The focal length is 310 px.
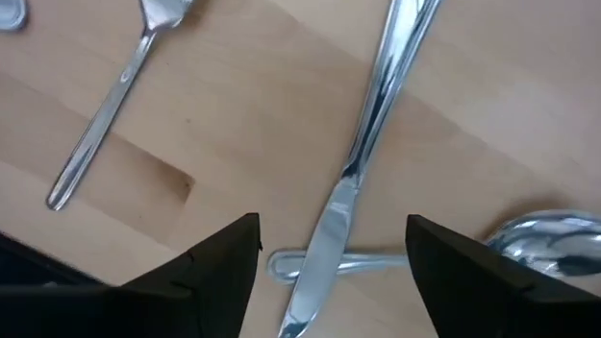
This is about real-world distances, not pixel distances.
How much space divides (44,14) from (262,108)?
0.107m

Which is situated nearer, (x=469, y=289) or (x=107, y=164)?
(x=469, y=289)

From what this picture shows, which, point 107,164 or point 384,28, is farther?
point 107,164

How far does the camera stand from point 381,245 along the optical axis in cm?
16.6

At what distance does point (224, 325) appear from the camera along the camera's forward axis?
7.2 centimetres

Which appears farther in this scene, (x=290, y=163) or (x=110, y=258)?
(x=110, y=258)

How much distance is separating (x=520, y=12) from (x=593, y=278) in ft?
0.475

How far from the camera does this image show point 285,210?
0.163 meters

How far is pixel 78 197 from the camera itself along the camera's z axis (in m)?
0.168

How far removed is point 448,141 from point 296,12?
0.301 feet

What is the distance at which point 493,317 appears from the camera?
63 mm

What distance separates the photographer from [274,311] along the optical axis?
0.599 feet

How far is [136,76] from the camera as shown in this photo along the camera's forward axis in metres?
0.147

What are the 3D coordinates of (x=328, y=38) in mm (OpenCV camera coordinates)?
(12, -58, 137)

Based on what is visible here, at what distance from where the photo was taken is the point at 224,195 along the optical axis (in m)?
0.162

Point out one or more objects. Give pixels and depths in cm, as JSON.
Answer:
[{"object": "fork", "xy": [106, 109], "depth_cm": 15.2}, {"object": "knife", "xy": [366, 140], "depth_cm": 14.9}]

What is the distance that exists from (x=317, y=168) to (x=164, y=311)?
115mm

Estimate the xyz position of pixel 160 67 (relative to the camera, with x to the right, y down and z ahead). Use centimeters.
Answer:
(-6.6, -4.7, 14.5)
